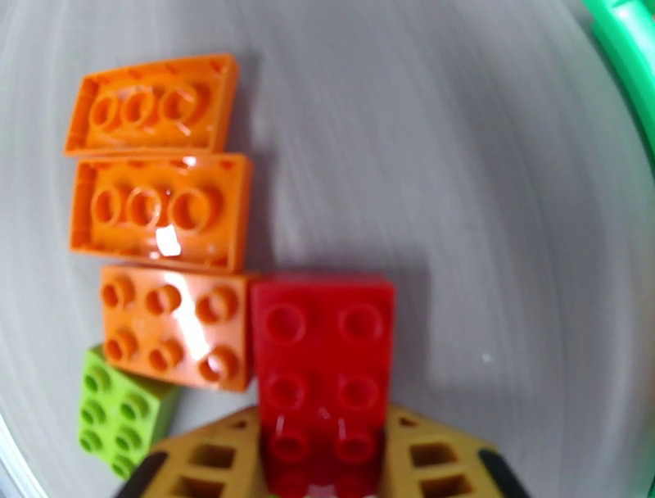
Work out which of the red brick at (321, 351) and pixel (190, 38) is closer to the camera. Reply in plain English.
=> The red brick at (321, 351), I think.
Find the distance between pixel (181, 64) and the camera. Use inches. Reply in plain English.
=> Estimated at 3.4 inches.
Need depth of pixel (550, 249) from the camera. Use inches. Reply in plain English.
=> It's about 3.8 inches away.
